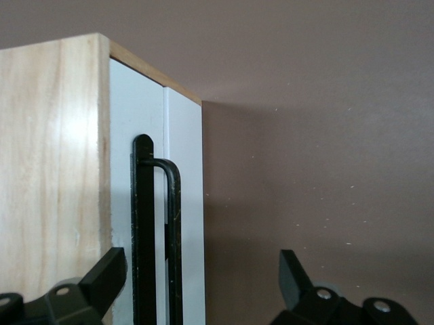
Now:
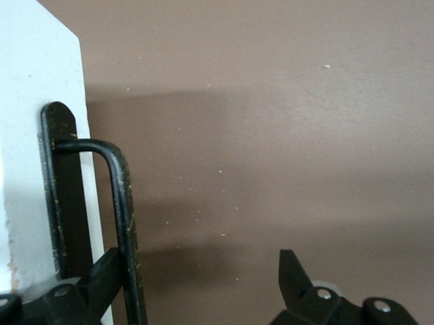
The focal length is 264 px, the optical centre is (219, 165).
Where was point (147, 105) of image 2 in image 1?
[291, 124]
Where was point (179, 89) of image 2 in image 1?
[321, 112]
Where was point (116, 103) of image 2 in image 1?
[264, 120]
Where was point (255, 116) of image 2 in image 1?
[393, 140]
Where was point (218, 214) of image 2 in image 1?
[346, 225]
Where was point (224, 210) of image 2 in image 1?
[352, 222]
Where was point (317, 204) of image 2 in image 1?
out of view
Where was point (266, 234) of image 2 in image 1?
[392, 251]
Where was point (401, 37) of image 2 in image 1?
out of view
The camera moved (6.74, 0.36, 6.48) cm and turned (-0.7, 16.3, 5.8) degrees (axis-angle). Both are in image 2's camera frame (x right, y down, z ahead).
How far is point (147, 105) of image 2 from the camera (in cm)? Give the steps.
Same point in image 1: (291, 124)
Lens distortion: small
With the camera's turn undone = (291, 124) rotated by (0.7, -16.3, -5.8) degrees = (210, 119)
Parallax in x = 210 − 147 = 63 px
Pixels from centre = 210 − 219 = -9 px
Depth = (focal length × move right − pixels from centre × move ahead) ÷ parallax = (264 × 6.74 − (-9) × 6.48) ÷ 63 = (1779.36 − (-58.32)) ÷ 63 = 1837.68 ÷ 63 = 29.2 cm
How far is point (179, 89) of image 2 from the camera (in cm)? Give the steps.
Same point in image 1: (321, 112)
Lens distortion: small
With the camera's turn undone = (321, 112) rotated by (0.7, -16.3, -5.8) degrees = (236, 106)
Parallax in x = 236 − 179 = 57 px
Pixels from centre = 236 − 219 = 17 px
Depth = (focal length × move right − pixels from centre × move ahead) ÷ parallax = (264 × 6.74 − 17 × 6.48) ÷ 57 = (1779.36 − 110.16) ÷ 57 = 1669.2 ÷ 57 = 29.3 cm
